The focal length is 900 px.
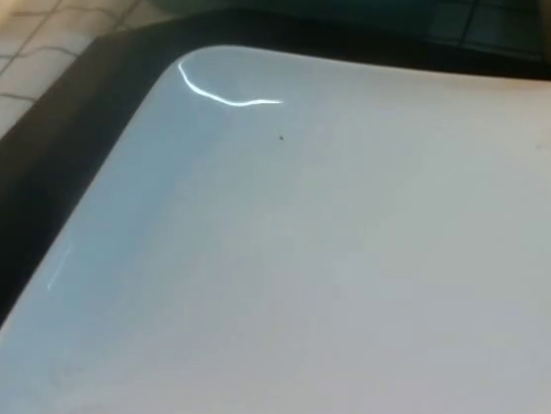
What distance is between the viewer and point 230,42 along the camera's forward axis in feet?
1.658

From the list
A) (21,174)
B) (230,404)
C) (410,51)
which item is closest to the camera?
(230,404)

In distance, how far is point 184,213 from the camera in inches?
16.85

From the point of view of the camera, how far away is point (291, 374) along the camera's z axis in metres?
0.363

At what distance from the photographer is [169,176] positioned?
44.2cm

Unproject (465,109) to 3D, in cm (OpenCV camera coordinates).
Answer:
(9.6, -5.0, 45.0)

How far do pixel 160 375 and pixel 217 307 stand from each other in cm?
3.8

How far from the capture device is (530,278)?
37.7cm

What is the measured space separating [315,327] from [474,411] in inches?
2.98

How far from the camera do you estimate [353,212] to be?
0.417 meters

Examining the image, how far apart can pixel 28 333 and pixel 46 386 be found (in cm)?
2.3

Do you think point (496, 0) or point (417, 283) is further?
point (496, 0)

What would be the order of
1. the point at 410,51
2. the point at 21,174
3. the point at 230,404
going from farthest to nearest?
1. the point at 410,51
2. the point at 21,174
3. the point at 230,404

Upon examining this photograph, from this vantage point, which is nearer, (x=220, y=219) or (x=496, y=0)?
(x=220, y=219)

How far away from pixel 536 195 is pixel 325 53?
150mm

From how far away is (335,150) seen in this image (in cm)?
44.7

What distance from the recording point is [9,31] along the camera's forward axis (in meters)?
0.559

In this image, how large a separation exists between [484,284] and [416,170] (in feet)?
0.248

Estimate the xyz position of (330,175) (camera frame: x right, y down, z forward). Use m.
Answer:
(0.026, -0.015, 0.435)

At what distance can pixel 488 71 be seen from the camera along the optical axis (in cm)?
46.7

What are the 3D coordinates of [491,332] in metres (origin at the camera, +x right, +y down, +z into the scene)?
(0.088, 0.052, 0.362)

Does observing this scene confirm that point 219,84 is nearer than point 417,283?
No

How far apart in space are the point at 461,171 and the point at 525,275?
70 millimetres
